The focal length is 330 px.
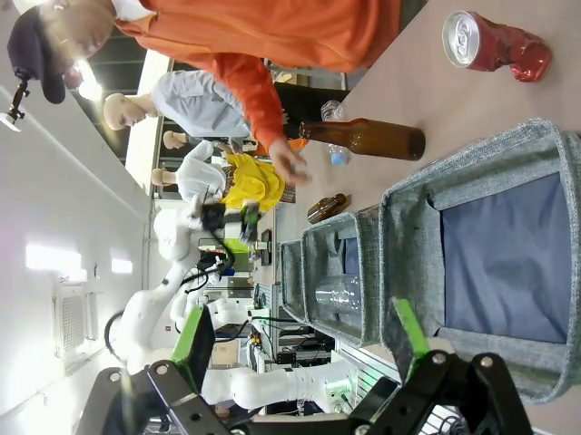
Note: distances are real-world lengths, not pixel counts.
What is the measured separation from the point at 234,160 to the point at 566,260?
8.599ft

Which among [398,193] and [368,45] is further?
[368,45]

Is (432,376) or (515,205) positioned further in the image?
(515,205)

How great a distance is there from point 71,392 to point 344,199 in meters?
2.846

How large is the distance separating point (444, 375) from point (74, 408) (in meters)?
3.177

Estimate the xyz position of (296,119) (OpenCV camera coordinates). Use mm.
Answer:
(21, -458, 1384)

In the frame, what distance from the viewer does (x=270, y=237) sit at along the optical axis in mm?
2440

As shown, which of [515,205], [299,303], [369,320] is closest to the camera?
[515,205]

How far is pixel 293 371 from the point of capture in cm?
97.6

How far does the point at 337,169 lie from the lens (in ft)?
2.727

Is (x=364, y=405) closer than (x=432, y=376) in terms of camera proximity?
No

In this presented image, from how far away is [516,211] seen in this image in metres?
0.287

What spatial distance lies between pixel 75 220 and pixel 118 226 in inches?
48.44

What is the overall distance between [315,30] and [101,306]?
3535 mm

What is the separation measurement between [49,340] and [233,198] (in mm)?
1918

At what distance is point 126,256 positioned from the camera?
4166 mm

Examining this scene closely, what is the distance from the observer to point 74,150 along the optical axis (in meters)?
2.586

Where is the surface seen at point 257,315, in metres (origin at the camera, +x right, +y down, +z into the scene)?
(-0.252, 0.676, 2.361)

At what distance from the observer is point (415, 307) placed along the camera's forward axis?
1.413 feet

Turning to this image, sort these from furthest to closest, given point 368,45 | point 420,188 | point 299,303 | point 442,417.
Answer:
1. point 299,303
2. point 368,45
3. point 442,417
4. point 420,188

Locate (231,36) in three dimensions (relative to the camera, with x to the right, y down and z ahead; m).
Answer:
(-0.118, -0.374, 0.575)

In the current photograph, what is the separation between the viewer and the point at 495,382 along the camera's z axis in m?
0.081

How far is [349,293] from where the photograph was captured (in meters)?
0.565
